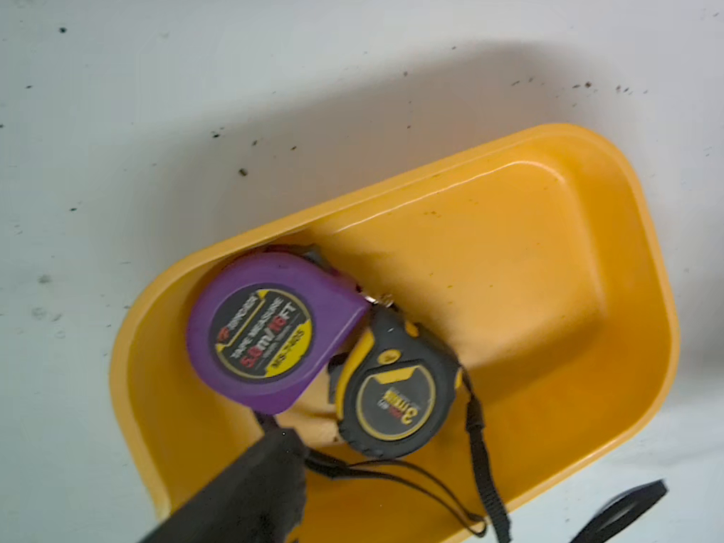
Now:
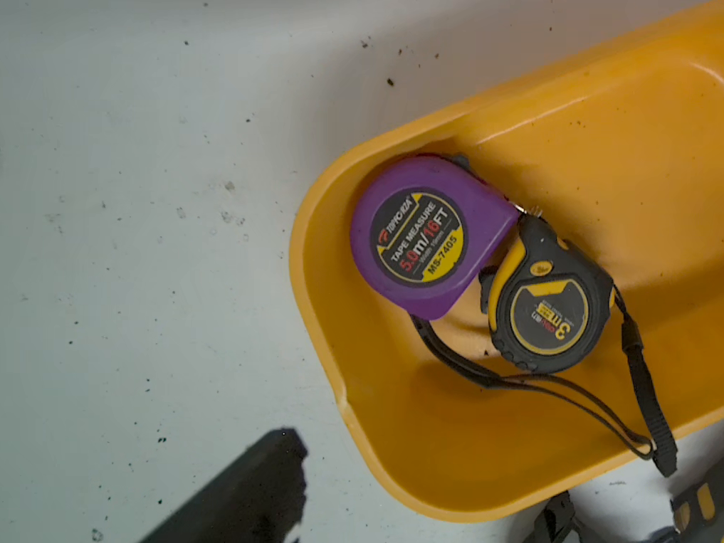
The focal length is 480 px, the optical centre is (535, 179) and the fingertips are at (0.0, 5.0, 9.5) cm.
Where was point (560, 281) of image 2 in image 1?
[407, 368]
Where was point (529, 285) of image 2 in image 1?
[376, 374]
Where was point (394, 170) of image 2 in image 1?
[238, 267]
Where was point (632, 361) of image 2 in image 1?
[473, 440]
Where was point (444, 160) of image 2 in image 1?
[294, 255]
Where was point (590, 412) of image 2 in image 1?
[430, 494]
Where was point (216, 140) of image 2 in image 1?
[31, 230]
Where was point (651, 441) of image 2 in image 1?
[485, 518]
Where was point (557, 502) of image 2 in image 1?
out of view
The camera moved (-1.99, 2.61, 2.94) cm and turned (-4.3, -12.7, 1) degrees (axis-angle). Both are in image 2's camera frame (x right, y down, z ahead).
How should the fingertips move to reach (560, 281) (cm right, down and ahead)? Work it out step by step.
Same point in image 1: (407, 368)
Lens distortion: small, but non-square pixels can throw off triangulation
Depth ~ 23.1 cm
Right of the camera ~ 1.2 cm
Down from the camera ~ 4.6 cm
Offset = (right, down, depth) - fingertips = (1.2, 4.6, 23.1) - (0.0, 5.0, 9.5) = (1.2, -0.4, 13.6) cm
Is that point where the fingertips would close? no
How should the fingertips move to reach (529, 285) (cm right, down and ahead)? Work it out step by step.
Same point in image 1: (376, 374)
Lens distortion: small, but non-square pixels can throw off triangulation
Depth ~ 23.0 cm
Right of the camera ~ -0.3 cm
Down from the camera ~ 4.8 cm
Offset = (right, down, depth) - fingertips = (-0.3, 4.8, 23.0) - (0.0, 5.0, 9.5) = (-0.3, -0.2, 13.5) cm
Is that point where the fingertips would close? no
